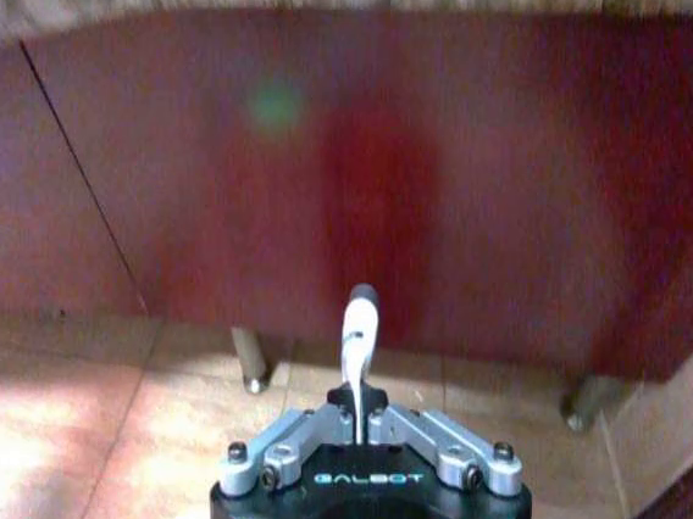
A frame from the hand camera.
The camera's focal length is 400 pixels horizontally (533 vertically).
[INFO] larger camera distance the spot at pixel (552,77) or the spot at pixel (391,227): the spot at pixel (391,227)
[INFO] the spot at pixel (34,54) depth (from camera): 39.1cm
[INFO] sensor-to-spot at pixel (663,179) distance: 38.4cm
